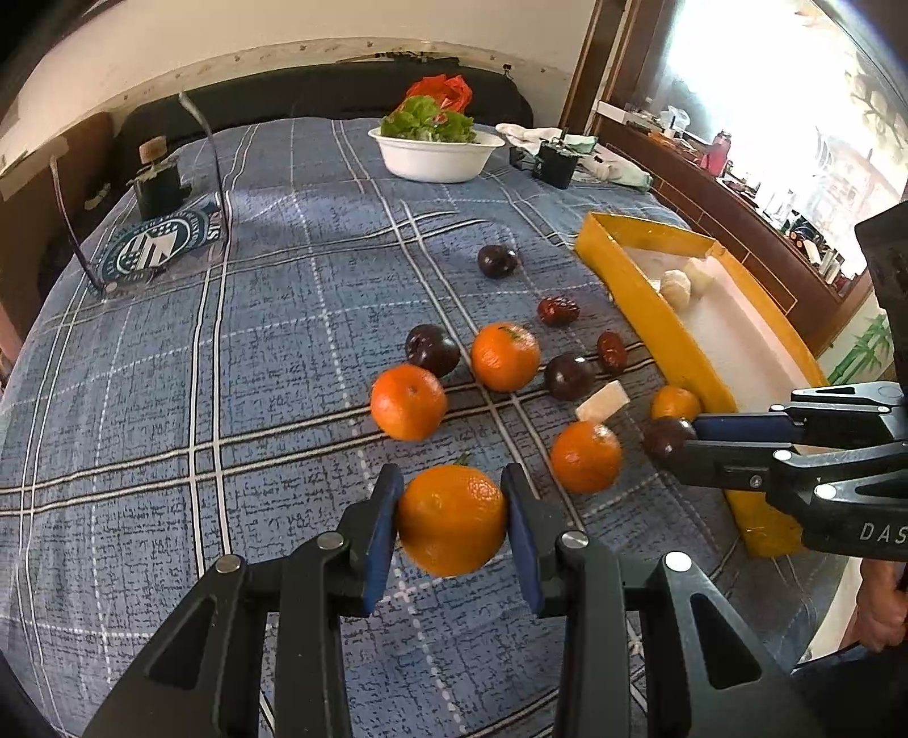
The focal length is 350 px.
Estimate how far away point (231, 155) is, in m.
0.349
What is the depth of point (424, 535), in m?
0.094
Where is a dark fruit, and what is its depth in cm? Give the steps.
Position in the image: (430, 347)
Edge pixels: (407, 336), (458, 361)
Span in pixels = √((458 - 407)² + (361 - 336)²) = 57 px
Real span ≈ 2.9 cm
Distance = focal length × real span / span in pixels = 350 × 2.9 / 57 = 17.8 cm
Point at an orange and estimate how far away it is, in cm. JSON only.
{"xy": [452, 511], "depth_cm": 9.6}
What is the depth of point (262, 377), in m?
0.168
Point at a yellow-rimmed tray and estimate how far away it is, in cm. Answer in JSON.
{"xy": [732, 349], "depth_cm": 25.8}
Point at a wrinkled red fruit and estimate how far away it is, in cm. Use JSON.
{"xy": [556, 311], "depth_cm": 22.1}
